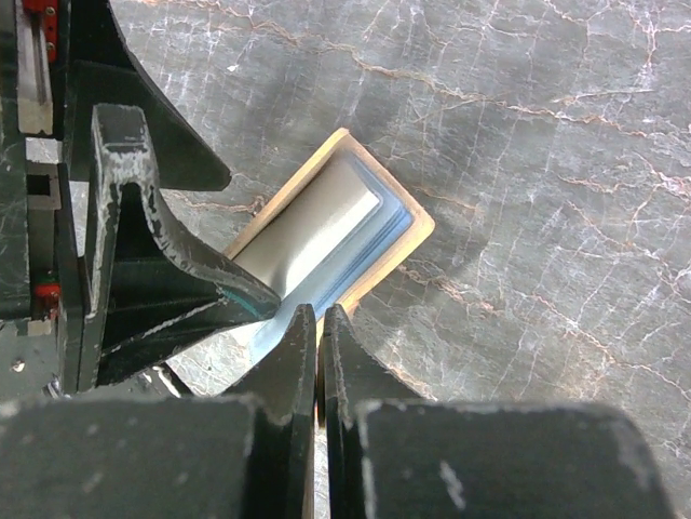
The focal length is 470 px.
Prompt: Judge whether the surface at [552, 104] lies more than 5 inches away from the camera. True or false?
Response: true

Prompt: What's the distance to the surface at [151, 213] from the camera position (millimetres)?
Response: Roughly 106 millimetres from the viewpoint.

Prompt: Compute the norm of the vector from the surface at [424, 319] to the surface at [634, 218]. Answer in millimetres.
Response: It's about 95 millimetres.

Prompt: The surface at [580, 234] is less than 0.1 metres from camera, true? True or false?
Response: false

